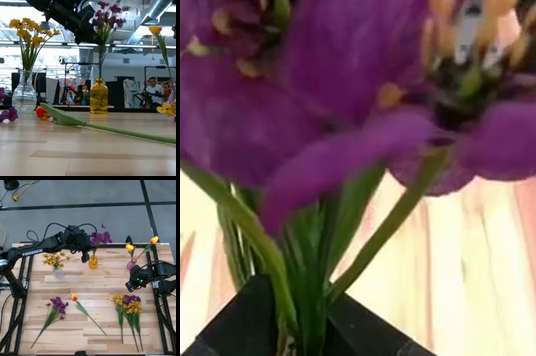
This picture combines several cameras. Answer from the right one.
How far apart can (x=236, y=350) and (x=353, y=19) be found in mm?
50

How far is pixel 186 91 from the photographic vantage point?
2.94 inches

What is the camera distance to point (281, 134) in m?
0.075

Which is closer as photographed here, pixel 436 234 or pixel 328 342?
pixel 328 342

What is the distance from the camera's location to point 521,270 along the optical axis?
428 millimetres

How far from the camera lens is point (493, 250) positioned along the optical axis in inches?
17.28

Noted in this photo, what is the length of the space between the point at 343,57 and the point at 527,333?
14.25 inches

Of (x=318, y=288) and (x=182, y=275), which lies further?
(x=182, y=275)

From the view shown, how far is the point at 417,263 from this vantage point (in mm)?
424

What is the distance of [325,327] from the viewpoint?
0.278ft

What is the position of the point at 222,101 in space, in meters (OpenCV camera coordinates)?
(-0.021, -0.012, 0.075)

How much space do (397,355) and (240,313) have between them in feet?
0.089

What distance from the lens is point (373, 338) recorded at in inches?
3.00

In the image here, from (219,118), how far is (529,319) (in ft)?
1.220

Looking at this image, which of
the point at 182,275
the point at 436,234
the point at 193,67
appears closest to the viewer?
the point at 193,67

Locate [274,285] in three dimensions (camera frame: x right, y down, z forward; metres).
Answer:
(-0.015, 0.020, 0.089)

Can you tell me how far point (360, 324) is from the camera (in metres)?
0.082

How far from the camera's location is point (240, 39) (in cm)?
7.5

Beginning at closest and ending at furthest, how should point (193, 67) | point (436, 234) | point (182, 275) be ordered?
point (193, 67) < point (182, 275) < point (436, 234)

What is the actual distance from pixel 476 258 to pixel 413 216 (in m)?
0.062

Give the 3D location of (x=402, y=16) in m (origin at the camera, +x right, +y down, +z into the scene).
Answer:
(0.006, -0.023, 0.076)

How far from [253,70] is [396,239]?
371mm
